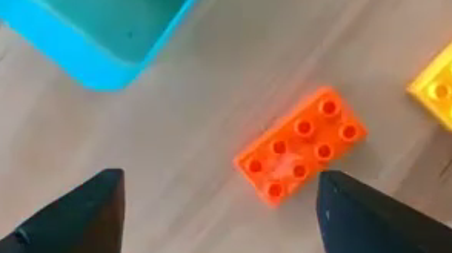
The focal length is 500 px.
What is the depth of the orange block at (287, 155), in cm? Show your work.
Real span: about 6.4 cm
Edges: (252, 184), (348, 107)
Apparent span = sqrt((348 - 252)^2 + (184 - 107)^2) = 123 px
Depth = focal length * real span / apparent span = 500 * 6.4 / 123 = 26.0 cm
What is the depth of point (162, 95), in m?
0.28
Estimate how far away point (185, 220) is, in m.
0.29
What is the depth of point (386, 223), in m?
0.08
